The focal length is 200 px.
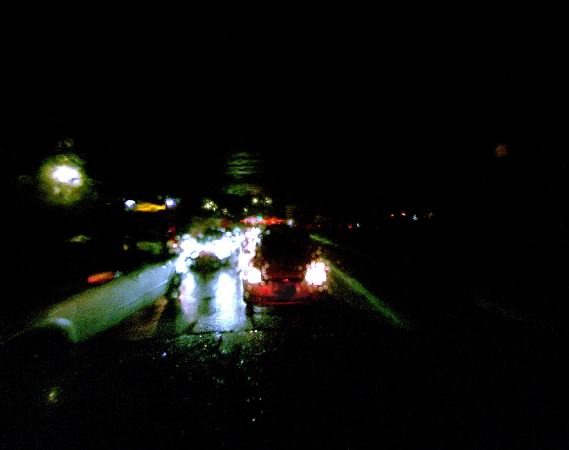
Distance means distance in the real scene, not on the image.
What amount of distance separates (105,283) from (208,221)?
5.69 meters

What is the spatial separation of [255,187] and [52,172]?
12269mm

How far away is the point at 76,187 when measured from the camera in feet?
37.8

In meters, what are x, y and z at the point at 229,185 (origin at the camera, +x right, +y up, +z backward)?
(-4.93, 3.63, -17.55)

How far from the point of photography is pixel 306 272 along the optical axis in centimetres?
372

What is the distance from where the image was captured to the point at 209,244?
8.26 metres

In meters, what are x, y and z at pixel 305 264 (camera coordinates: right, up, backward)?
(0.41, -0.76, -4.13)

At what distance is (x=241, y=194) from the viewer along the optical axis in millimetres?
21881

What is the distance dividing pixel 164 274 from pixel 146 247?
63 centimetres

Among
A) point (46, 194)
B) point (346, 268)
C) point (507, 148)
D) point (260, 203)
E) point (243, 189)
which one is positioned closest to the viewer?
point (507, 148)

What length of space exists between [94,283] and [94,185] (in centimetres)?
1414

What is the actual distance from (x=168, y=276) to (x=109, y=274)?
1390 mm

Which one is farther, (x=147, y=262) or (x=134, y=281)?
(x=147, y=262)

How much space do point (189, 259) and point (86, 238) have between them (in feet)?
30.1

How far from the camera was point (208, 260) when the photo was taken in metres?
8.15

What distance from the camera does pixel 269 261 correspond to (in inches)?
176

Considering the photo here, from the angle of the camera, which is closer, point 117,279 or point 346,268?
point 117,279

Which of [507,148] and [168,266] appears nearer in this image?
[507,148]

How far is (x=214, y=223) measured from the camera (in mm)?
8281

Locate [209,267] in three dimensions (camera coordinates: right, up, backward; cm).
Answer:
(-309, -163, -817)

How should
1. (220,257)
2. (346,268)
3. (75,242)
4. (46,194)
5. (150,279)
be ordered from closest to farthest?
1. (150,279)
2. (346,268)
3. (220,257)
4. (46,194)
5. (75,242)

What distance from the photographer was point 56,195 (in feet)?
34.4

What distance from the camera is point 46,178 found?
1000cm
